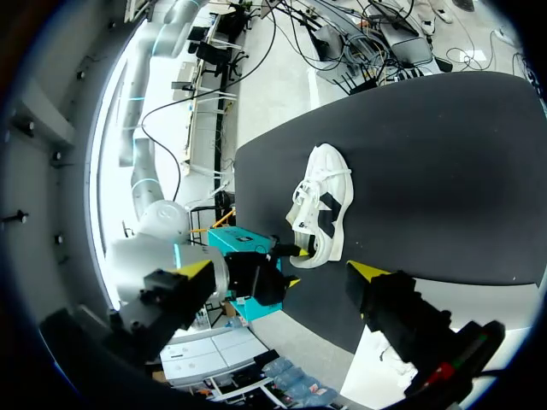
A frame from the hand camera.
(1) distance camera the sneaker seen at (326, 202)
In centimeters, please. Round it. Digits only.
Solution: 38
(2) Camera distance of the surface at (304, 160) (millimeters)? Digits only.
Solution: 501
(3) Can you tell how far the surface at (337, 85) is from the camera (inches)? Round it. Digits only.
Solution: 47
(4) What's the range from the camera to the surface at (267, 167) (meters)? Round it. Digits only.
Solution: 0.66
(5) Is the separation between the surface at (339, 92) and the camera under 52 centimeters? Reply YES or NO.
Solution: NO
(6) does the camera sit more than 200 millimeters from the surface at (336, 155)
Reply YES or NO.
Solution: YES
